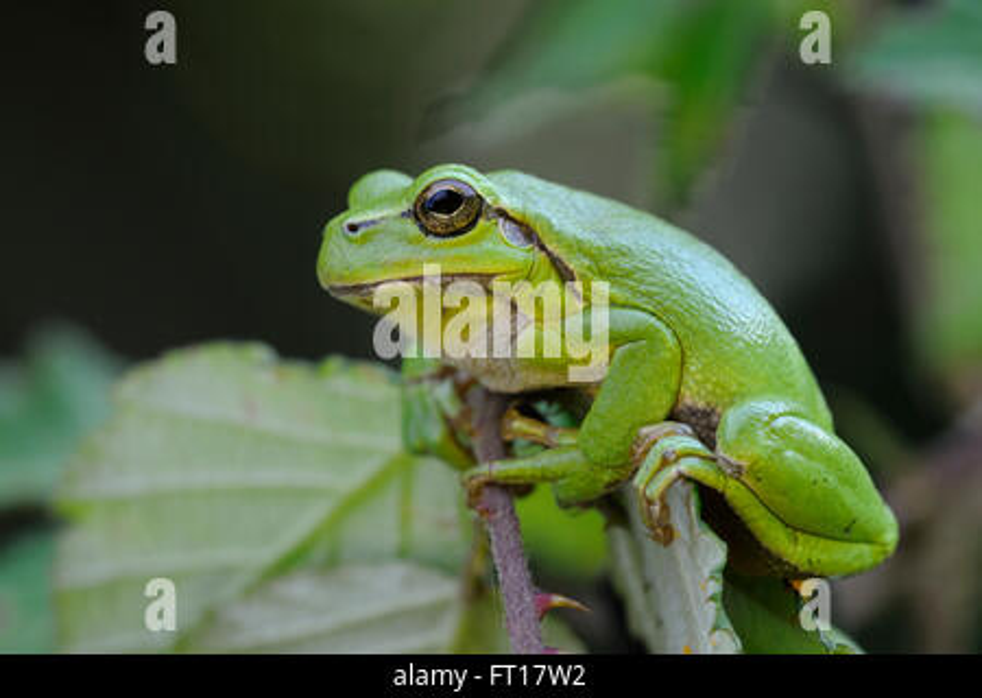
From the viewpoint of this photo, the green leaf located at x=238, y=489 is 14 cm away.
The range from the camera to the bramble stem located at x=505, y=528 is 11 cm.
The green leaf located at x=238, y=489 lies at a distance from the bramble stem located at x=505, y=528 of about 4 cm.
